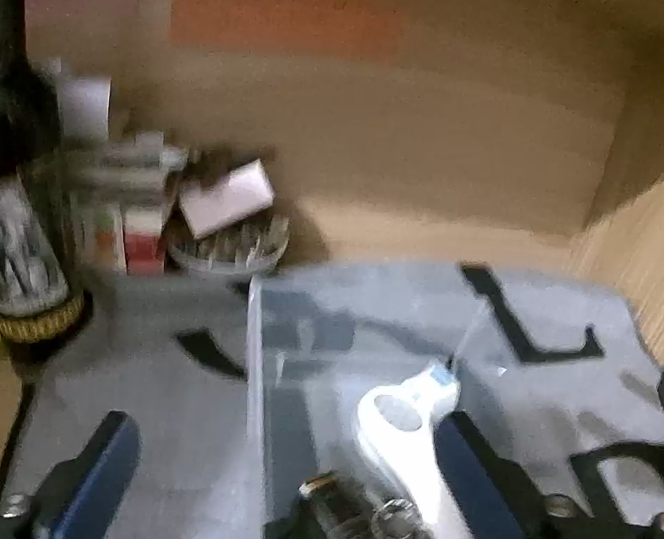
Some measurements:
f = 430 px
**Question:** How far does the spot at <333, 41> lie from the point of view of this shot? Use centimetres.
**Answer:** 35.5 cm

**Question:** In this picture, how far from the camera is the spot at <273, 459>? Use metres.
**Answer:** 0.238 m

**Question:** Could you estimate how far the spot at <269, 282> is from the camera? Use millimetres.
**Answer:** 261 mm

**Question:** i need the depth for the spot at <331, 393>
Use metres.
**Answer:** 0.291 m

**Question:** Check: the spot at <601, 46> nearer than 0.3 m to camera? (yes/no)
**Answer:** no

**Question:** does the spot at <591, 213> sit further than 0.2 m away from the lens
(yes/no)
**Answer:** yes

